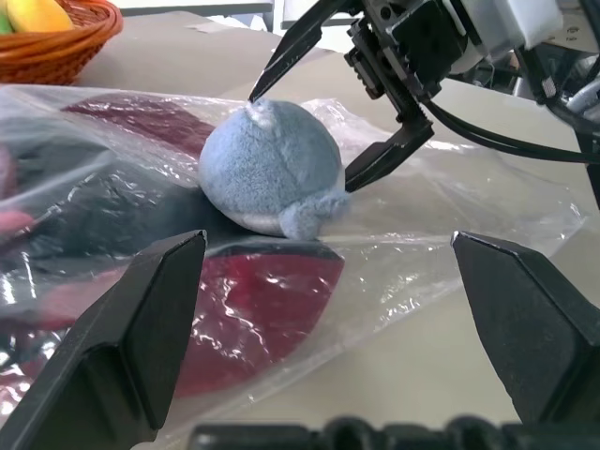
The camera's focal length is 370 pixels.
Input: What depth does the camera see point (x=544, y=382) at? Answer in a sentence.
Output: It's 6.6 cm away.
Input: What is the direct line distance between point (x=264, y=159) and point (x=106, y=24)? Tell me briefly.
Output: About 27.5 cm, straight-line.
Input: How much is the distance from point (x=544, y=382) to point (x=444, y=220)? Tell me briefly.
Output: ~17.5 cm
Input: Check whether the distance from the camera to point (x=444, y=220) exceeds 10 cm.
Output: Yes
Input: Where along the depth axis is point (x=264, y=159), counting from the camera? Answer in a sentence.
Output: Point (x=264, y=159) sits about 16.6 cm away.
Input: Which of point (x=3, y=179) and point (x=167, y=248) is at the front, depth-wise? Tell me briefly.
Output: Point (x=167, y=248), by the look of it.
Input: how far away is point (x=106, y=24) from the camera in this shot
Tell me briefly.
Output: Roughly 33.0 cm.
